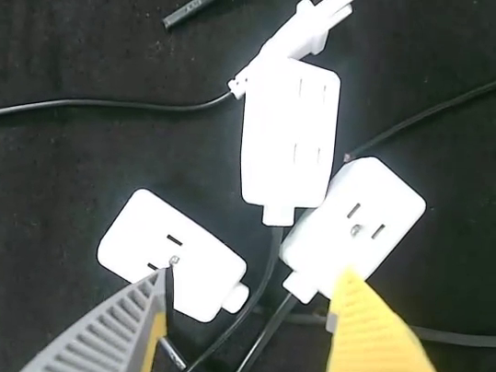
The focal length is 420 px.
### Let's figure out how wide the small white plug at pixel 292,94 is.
It measures about 32 mm.

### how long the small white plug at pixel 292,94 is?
About 56 mm.

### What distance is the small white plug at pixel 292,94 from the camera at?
That's 139 mm.

